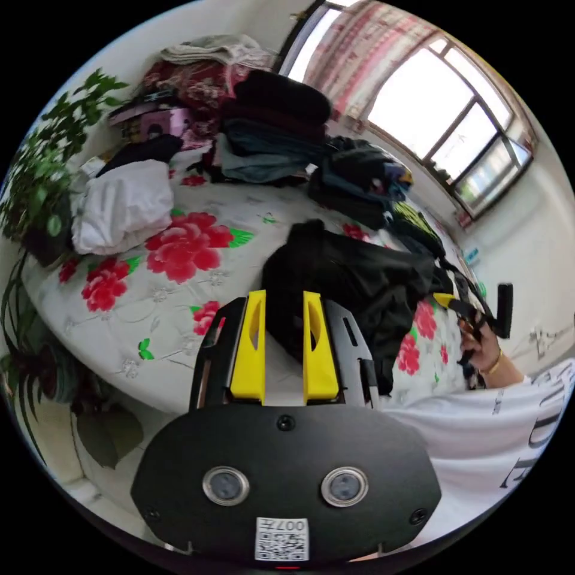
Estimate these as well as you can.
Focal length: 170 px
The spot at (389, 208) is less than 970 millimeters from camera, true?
Yes
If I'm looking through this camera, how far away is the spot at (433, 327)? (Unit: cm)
I'd estimate 51.3 centimeters.
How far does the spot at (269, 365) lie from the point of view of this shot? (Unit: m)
The depth is 0.280 meters.
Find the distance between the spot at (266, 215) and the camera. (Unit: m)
0.455 meters from the camera.
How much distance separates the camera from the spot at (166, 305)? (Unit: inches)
10.2 inches or so.
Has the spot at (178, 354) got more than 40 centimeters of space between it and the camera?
No
